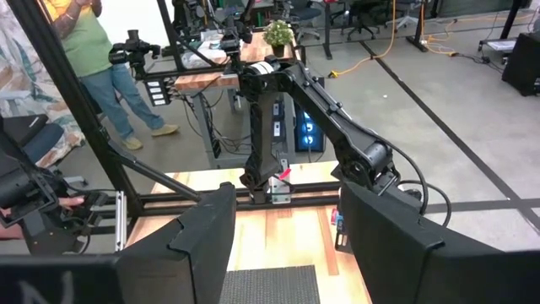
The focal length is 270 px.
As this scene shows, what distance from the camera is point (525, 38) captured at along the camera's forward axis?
9.044ft

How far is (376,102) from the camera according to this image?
3.014 m

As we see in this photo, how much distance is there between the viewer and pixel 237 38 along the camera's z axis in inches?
56.55

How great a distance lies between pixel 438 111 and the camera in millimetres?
2725

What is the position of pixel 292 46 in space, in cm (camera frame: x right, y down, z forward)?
(16.3, -69.5, 184.3)

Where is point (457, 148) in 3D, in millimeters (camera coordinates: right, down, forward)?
(1562, -9, 2237)

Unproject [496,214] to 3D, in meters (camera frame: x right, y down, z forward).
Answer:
(1.412, 0.406, 1.674)

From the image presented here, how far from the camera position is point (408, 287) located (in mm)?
67

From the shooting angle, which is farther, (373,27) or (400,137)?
(373,27)

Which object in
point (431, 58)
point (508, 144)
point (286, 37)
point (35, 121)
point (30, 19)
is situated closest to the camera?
point (30, 19)

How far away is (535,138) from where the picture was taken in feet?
7.285

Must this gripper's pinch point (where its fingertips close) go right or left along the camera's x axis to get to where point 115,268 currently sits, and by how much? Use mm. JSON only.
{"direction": "left", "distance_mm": 29}

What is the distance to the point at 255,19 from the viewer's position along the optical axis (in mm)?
2406

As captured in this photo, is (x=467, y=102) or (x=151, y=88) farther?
(x=467, y=102)

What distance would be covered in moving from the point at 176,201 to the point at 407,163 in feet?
6.262

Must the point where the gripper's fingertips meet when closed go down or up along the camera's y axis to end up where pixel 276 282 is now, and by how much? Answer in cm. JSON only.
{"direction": "down", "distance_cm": 27.4}

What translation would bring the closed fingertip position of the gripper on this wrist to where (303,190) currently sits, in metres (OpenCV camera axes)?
(0.092, 0.101, 0.691)

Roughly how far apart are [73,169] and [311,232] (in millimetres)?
2685

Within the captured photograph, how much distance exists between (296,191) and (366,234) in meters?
0.722

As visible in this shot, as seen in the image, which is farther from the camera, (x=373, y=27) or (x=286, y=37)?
(x=373, y=27)

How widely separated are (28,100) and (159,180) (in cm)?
267.0

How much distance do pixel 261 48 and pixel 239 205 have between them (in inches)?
53.85

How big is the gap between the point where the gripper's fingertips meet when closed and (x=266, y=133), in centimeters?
51.0

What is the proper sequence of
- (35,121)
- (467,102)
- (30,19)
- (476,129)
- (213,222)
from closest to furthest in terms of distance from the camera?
(213,222) → (30,19) → (35,121) → (476,129) → (467,102)

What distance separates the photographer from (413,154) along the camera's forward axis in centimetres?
224.2

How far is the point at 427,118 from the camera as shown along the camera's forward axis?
8.654 feet

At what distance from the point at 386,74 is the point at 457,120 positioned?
1241 mm
